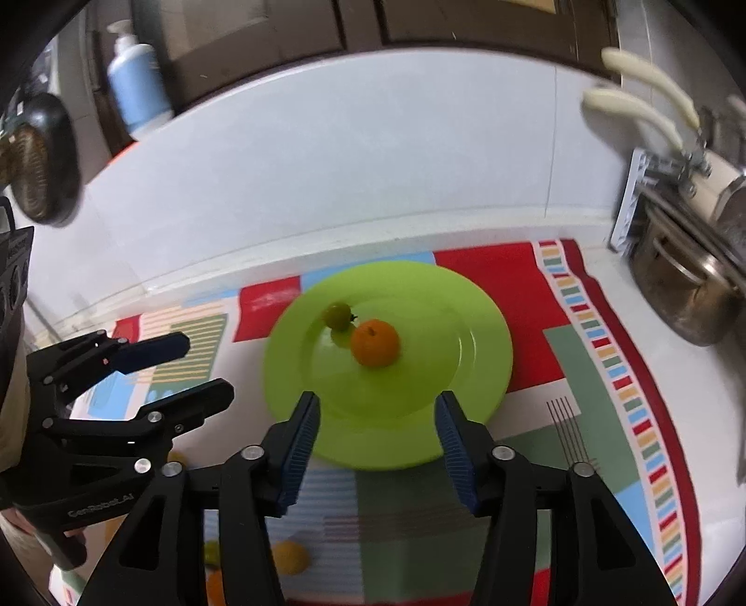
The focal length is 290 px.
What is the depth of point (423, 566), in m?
0.13
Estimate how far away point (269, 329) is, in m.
0.29
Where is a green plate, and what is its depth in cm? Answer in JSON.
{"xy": [376, 413], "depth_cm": 21.3}
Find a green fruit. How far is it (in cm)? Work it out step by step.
Location: (338, 316)
Endpoints: (332, 329), (343, 303)
Span in the image = sqrt((343 - 332)**2 + (329 - 303)**2) = 28 px
Real span ~ 2.7 cm
Depth = focal length * real span / span in the image = 290 * 2.7 / 28 = 28.0 cm
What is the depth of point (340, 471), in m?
0.19
